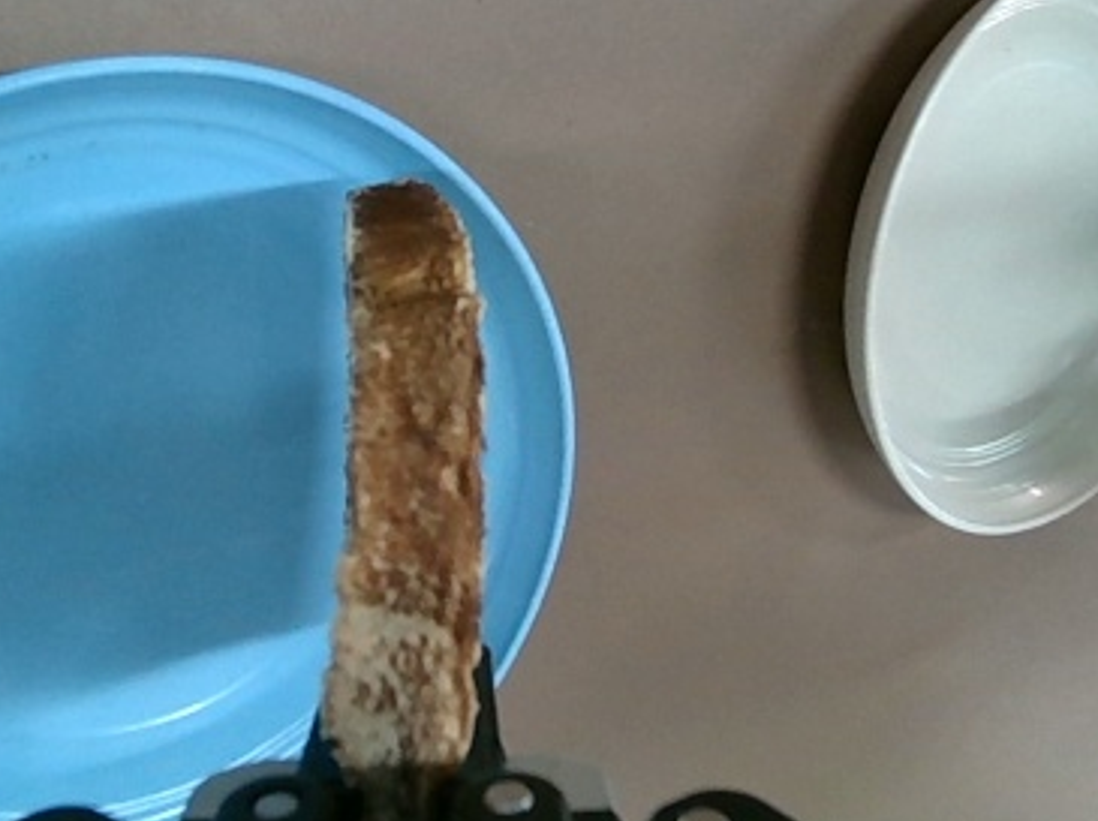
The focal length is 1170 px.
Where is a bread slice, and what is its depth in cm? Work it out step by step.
Location: (398, 699)
Edges: (338, 579), (479, 586)
Size in the image = √((479 − 338)² + (586 − 579)²) = 141 px
Physical size ≈ 1.6 cm
Distance from the camera = focal length × physical size / size in the image = 1170 × 1.6 / 141 = 13.3 cm
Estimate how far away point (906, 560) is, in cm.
41.7
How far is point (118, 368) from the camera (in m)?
0.242
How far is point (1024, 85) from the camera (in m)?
0.374
